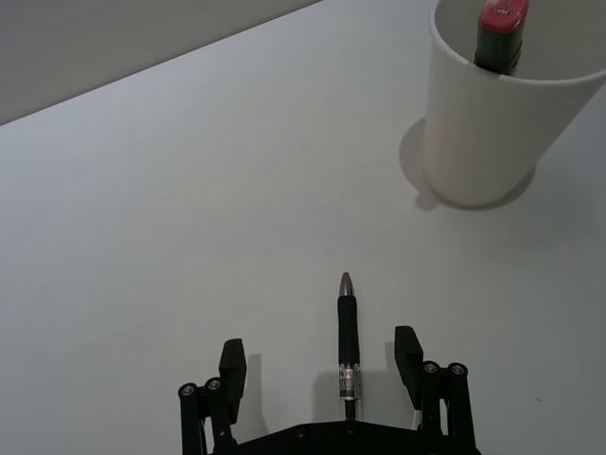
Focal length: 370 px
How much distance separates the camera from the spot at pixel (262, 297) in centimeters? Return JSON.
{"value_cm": 22.5}

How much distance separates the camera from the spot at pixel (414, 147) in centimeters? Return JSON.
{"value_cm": 27.2}

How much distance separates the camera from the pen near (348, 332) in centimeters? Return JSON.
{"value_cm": 20.4}

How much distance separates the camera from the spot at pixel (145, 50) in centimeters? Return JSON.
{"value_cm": 35.1}

